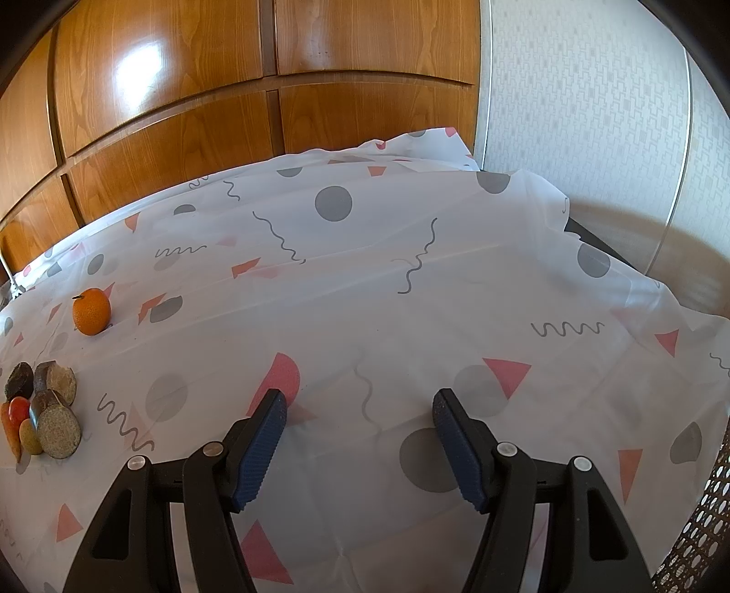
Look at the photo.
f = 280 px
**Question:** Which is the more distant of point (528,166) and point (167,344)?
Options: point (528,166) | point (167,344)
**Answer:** point (528,166)

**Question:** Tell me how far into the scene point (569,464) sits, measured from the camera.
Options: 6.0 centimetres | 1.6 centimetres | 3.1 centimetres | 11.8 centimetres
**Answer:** 6.0 centimetres

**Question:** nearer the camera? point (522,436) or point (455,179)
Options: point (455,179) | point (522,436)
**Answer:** point (522,436)

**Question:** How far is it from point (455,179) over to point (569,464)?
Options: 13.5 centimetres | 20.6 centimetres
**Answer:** 20.6 centimetres

